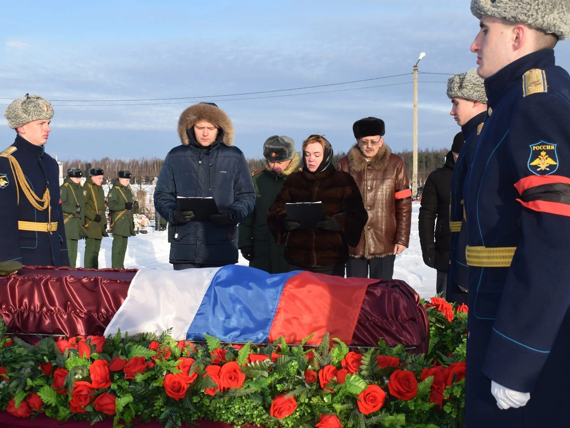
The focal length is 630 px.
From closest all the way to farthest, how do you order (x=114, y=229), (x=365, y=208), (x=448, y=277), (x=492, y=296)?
(x=492, y=296) → (x=448, y=277) → (x=365, y=208) → (x=114, y=229)

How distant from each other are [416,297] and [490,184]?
125 cm

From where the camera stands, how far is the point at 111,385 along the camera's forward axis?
252 centimetres

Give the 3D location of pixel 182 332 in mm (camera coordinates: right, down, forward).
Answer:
(-468, 541, 2859)

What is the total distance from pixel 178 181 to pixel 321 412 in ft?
8.89

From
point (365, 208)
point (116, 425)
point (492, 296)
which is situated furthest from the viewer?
point (365, 208)

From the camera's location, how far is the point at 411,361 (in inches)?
101

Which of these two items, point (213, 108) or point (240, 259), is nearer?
point (213, 108)

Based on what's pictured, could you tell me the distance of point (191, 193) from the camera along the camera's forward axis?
4.71 m

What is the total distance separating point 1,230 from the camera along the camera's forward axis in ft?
13.1

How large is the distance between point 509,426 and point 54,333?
2.16 meters

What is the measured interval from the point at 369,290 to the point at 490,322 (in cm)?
116

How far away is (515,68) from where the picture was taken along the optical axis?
179 cm

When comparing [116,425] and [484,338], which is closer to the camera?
[484,338]

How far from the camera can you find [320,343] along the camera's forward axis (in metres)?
2.68

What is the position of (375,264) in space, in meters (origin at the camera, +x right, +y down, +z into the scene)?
(0.80, 0.45, 5.60)

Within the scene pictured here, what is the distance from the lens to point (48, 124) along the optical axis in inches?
169

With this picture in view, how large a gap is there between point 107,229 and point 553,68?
21186mm

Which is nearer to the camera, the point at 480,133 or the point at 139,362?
the point at 480,133

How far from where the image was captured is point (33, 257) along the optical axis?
4182 mm

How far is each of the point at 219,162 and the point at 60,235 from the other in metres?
1.27

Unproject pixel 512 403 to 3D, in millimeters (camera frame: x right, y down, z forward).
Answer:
(584, 484, 1616)

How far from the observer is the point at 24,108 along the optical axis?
4.16m
